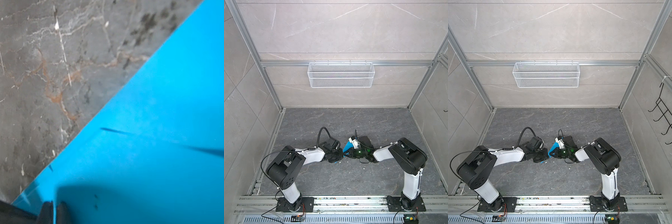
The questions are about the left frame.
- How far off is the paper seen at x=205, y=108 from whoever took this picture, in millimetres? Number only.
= 60
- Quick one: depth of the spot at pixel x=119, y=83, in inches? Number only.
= 3.1
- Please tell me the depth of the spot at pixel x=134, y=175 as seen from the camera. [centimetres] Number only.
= 7.1
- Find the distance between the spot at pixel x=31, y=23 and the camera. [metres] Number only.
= 0.119
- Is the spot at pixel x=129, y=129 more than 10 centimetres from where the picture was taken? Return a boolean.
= False
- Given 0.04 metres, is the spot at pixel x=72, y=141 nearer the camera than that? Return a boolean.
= False
